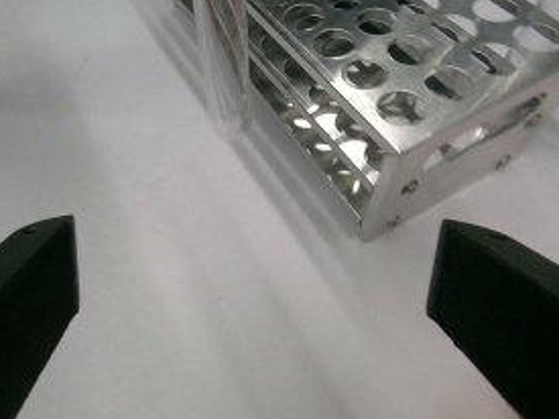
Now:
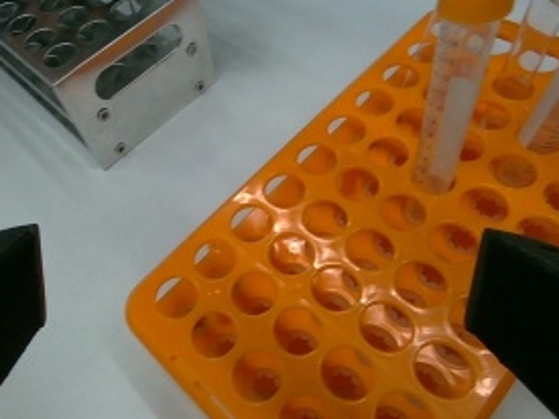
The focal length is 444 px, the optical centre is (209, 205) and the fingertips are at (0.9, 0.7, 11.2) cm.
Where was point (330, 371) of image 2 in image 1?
out of view
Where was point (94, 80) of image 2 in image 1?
[434, 151]
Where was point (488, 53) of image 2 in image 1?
out of view
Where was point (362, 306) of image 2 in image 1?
out of view
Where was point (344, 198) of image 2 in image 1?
out of view
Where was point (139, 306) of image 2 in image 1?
out of view
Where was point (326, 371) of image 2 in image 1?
out of view
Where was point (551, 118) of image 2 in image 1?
out of view
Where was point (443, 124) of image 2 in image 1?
out of view
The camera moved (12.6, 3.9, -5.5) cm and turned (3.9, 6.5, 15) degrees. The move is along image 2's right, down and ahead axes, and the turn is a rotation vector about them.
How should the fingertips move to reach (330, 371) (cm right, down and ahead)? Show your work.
Same point in image 1: out of view, so can't triangulate
Depth ≈ 15.9 cm
Right of the camera = (x − centre x) × depth / focal length = (330 − 209) × 15.9 / 444 = 4.3 cm
Down from the camera = (y − centre y) × depth / focal length = (371 − 205) × 15.9 / 444 = 5.9 cm
From the fingertips = (right, down, depth) − fingertips = (4.3, 5.9, 15.9) − (0.9, 0.7, 11.2) = (3.4, 5.2, 4.7) cm
Between the fingers? no
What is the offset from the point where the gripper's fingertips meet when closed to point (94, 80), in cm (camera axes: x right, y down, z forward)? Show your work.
Same point in image 1: (434, 151)
Lens distortion: small
Without the rotation = (434, 151) rotated by (-3.9, -6.5, -15) degrees = (356, 136)
Shift in x = 356 − 94 = 262 px
Pixels from centre = 356 − 209 = 147 px
Depth = (focal length × move right − pixels from centre × move ahead) / shift = (444 × 12.6 − 147 × (-5.5)) / 262 = (5594.4 − (-808.5)) / 262 = 6402.9 / 262 = 24.4 cm
Right of the camera = (x − centre x) × depth / focal length = (94 − 209) × 24.4 / 444 = -6.3 cm
Down from the camera = (y − centre y) × depth / focal length = (80 − 205) × 24.4 / 444 = -6.9 cm
From the fingertips = (right, down, depth) − fingertips = (-6.3, -6.9, 24.4) − (0.9, 0.7, 11.2) = (-7.2, -7.6, 13.2) cm
Between the fingers? no
